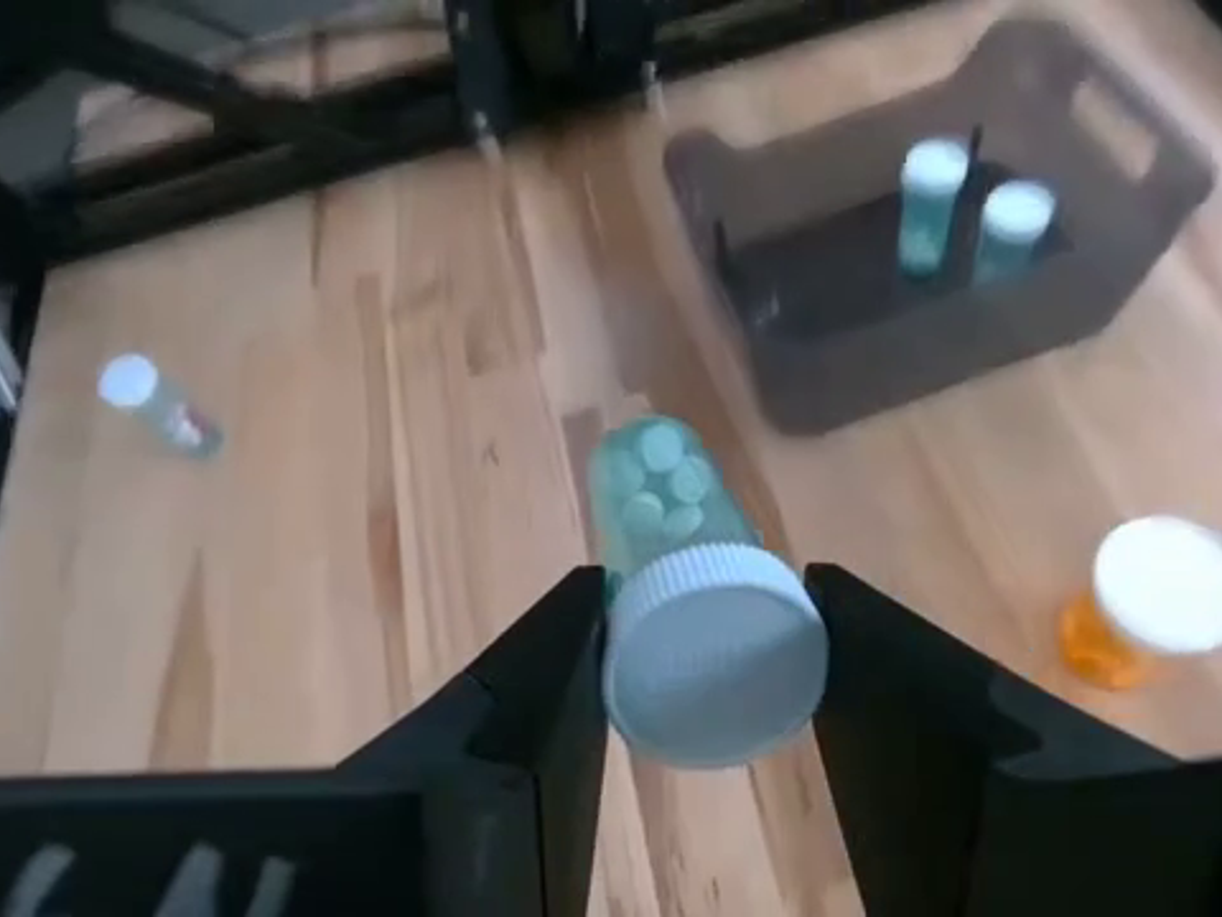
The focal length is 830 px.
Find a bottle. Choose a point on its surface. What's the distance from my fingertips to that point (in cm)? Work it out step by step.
Where the fingertips would meet: pixel (720, 598), depth ~ 10.9 cm
Bottle: pixel (1167, 602), depth ~ 25.8 cm
Forward = object depth - fingertip depth = 25.8 - 10.9 = 14.9 cm
Right of the fingertips ~ 15.5 cm
Down from the fingertips ~ 2.7 cm
Total distance = sqrt(forward**2 + right**2 + down**2) = sqrt(14.9**2 + 15.5**2 + 2.7**2) = 21.7 cm
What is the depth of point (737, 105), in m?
0.491
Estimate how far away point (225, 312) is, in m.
0.481
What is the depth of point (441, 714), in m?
0.066
